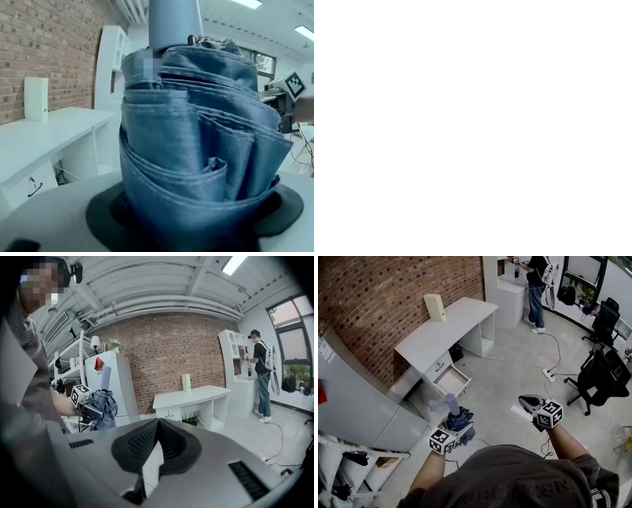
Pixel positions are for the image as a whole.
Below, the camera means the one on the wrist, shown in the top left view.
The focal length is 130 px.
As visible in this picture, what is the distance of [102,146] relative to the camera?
5.135 ft

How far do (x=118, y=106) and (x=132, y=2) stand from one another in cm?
194.6

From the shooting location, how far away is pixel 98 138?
1533mm

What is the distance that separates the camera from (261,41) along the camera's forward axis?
2401 mm

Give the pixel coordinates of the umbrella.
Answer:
[197,138]

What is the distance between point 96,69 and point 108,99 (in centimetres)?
54.5

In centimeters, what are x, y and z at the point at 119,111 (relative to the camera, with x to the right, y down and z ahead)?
(-58.6, -20.5, 201.5)

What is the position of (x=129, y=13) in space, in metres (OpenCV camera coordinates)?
(-0.729, -2.300, 2.108)

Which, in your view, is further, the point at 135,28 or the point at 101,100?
the point at 135,28

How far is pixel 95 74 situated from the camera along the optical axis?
197.4cm

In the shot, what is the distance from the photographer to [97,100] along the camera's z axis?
199.7cm

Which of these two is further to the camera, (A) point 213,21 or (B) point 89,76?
(A) point 213,21

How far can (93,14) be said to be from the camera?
1.365 metres

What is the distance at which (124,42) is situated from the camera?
1.994 m

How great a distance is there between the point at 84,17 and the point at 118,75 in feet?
4.361

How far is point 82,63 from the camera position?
1560 mm

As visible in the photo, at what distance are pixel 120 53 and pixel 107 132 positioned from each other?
1369mm

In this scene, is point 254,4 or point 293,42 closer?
point 254,4
